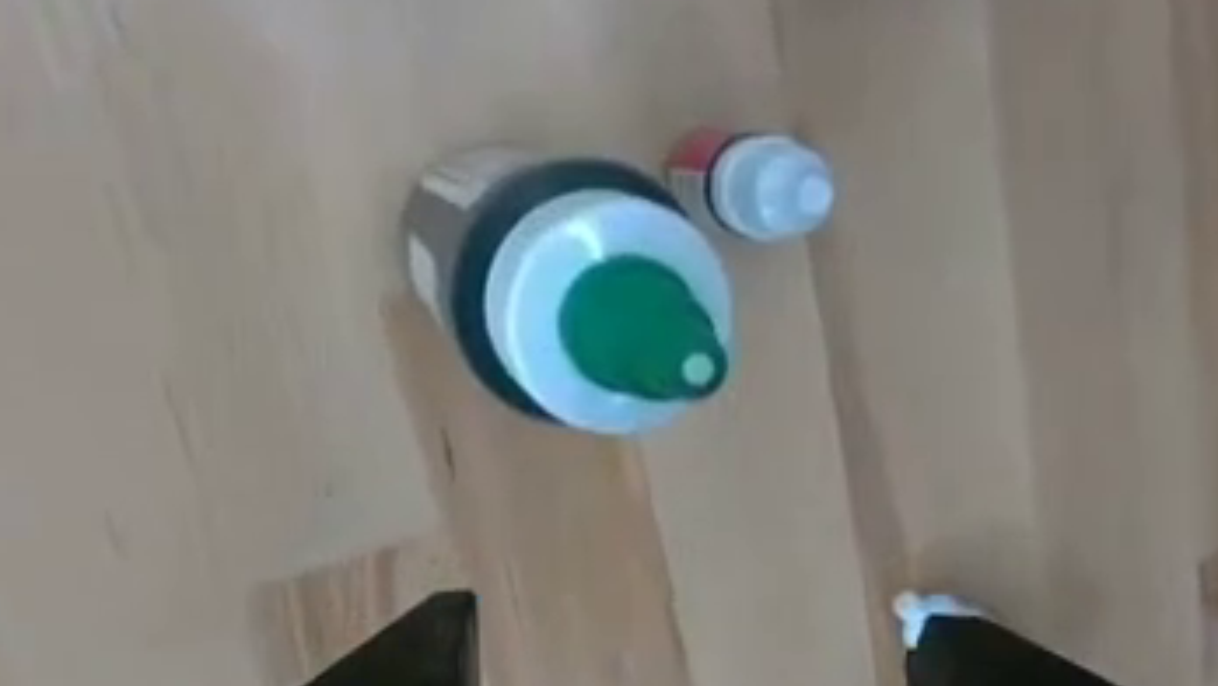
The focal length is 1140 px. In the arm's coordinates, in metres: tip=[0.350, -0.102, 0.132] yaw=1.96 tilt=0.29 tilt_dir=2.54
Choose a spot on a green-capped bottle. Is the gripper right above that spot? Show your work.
Green-capped bottle: at (593, 337)
Spot straight below the gripper: (507, 437)
Gap right in the image ≈ -0.007 m (measured in the arm's xy plane; from this camera angle, the point appears right of the landing spot)
Gap up in the image ≈ 0.029 m
Image right, in the arm's axes = (cos(yaw), sin(yaw)) = (cos(1.96), sin(1.96)) = (-0.379, 0.925)
Image up, in the arm's axes = (-sin(yaw), cos(yaw)) = (-0.925, -0.379)
Move = gap right × image right + gap up × image up = -0.007 × (-0.379, 0.925) + 0.029 × (-0.925, -0.379) = (-0.024, -0.017) m
Goal = tip + move = (0.350, -0.102) + (-0.024, -0.017) = (0.326, -0.119) m
Distance to move = √((-0.024)² + (-0.017)²) = 0.029 m
Lined up (within 0.02 m)? 0.029 ≥ 0.02, so no
